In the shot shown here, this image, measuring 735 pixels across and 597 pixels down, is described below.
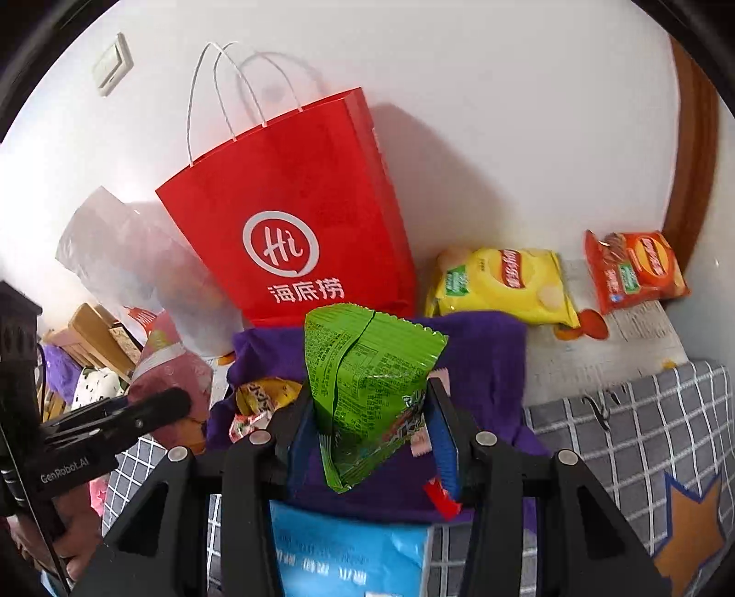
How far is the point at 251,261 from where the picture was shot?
0.291 metres

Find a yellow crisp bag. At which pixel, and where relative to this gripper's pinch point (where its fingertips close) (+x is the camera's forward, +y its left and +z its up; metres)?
[501, 285], offset (0.180, -0.149, 0.069)

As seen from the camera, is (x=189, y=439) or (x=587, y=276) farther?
(x=587, y=276)

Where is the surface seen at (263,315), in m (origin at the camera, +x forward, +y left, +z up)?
(0.361, 0.148, -0.003)

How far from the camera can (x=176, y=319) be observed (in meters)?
0.321

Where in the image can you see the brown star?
[689, 528]

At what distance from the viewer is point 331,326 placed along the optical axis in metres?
0.108

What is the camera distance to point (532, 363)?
0.897 ft

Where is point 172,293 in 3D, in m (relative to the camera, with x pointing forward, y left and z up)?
(0.306, 0.266, 0.026)

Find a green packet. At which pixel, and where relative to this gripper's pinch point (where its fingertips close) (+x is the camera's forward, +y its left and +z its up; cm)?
(368, 381), offset (-4.5, 0.3, 1.6)

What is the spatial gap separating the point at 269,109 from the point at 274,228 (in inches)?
6.06

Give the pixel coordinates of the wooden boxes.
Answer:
[92, 340]

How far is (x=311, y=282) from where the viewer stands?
303 millimetres

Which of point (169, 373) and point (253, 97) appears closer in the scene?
point (169, 373)

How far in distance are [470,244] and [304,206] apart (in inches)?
9.29

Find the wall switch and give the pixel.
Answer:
(110, 64)

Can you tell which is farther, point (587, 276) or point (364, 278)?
point (587, 276)

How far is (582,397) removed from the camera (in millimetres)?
219

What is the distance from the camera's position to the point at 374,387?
8.4cm

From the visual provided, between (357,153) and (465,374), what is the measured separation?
0.231 meters

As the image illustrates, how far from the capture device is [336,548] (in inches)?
5.93

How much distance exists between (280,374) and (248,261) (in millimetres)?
150

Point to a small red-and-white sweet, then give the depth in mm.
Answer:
(248, 423), 259 mm
